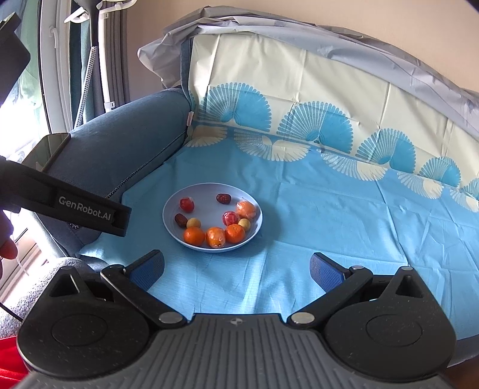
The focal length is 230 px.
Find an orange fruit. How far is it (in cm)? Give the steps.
Pixel: (235, 234)
Edges: (224, 233), (245, 233)
Span in pixels = 245 - 224 = 21 px
True span: about 3.7 cm
Depth = focal length * true span / span in pixels = 230 * 3.7 / 21 = 40.5 cm
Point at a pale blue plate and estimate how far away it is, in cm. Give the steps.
Pixel: (208, 209)
Edges: (162, 217), (262, 217)
Span in pixels = 262 - 162 = 100 px
True span: about 19.6 cm
Depth = focal length * true span / span in pixels = 230 * 19.6 / 100 = 45.1 cm
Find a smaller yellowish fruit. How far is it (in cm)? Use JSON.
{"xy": [193, 222], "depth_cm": 41.3}
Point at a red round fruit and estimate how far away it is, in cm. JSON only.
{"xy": [230, 217], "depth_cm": 42.9}
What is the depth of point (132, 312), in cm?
5.6
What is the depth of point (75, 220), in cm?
9.7
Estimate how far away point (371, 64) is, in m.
0.555
